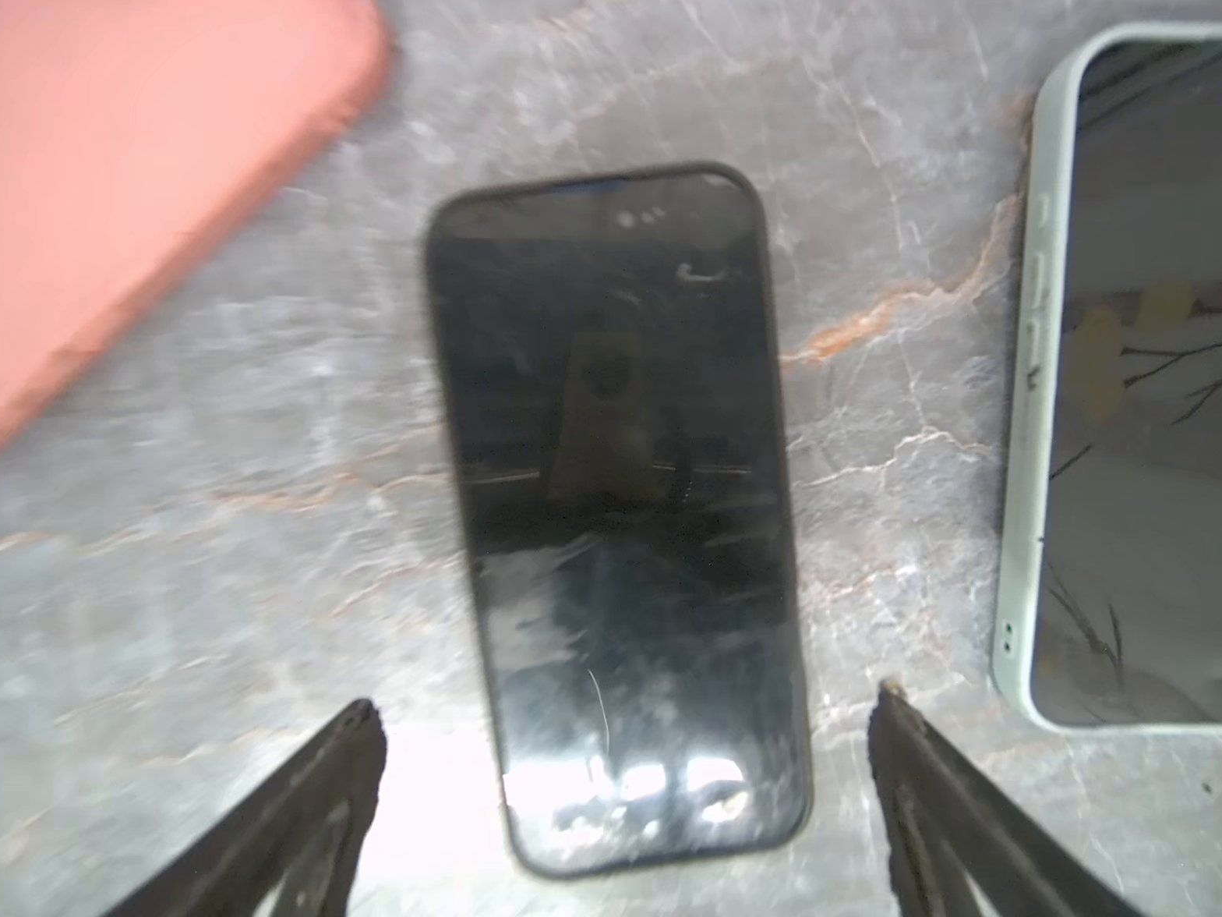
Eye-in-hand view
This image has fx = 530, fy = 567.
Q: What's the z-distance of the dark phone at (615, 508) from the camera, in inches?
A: about 4.7 in
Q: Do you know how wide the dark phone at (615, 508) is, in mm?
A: about 74 mm
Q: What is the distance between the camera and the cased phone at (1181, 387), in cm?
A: about 12.0 cm
